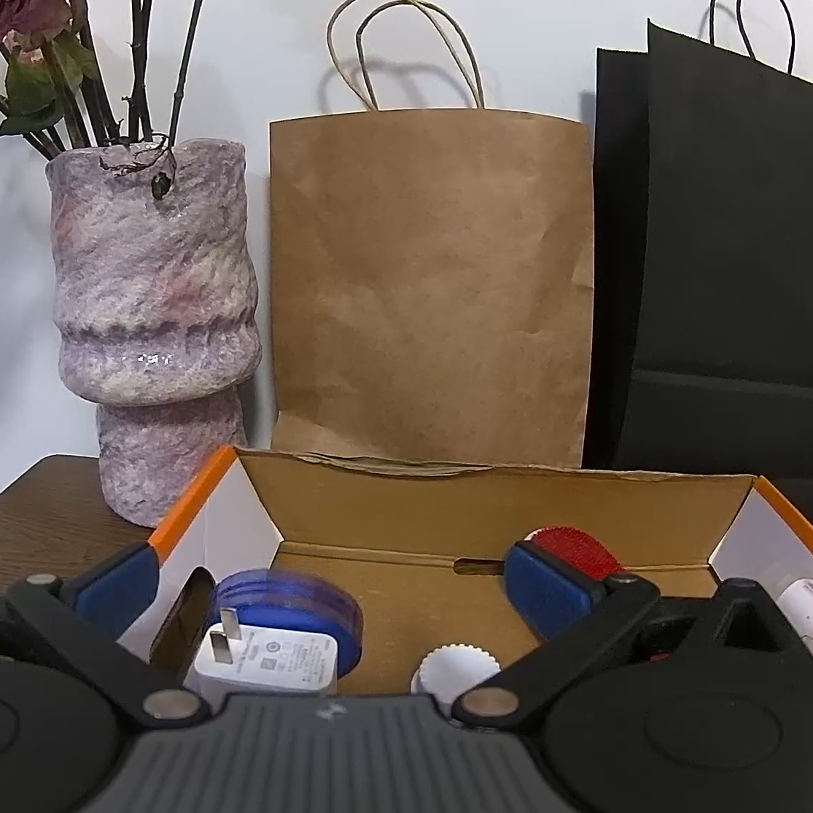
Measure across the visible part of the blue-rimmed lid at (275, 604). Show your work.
True size ≈ 6.0 cm
Edge pixels: (220, 582), (361, 640)
Apparent size = √((361 - 220)² + (640 - 582)²) = 152 px
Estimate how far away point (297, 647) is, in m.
0.18
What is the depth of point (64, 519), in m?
0.35
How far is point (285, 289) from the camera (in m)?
0.34
